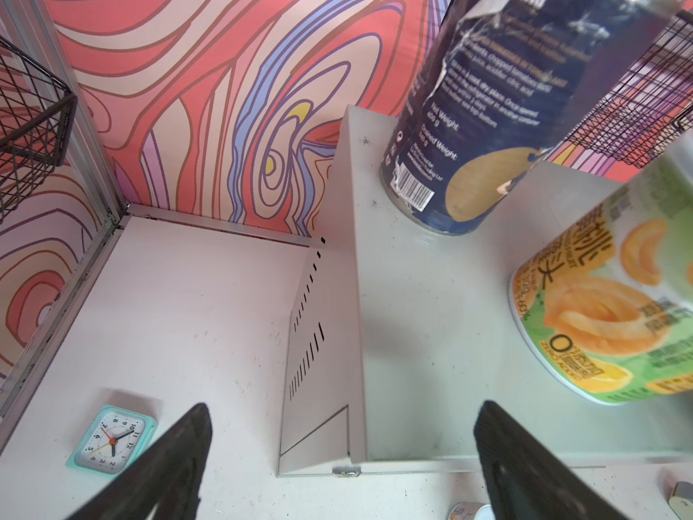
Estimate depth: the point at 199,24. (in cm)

33.9 centimeters.

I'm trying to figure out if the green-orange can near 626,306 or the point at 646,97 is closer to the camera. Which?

The green-orange can near 626,306.

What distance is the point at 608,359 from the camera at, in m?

0.117 meters.

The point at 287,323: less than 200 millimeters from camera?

No.

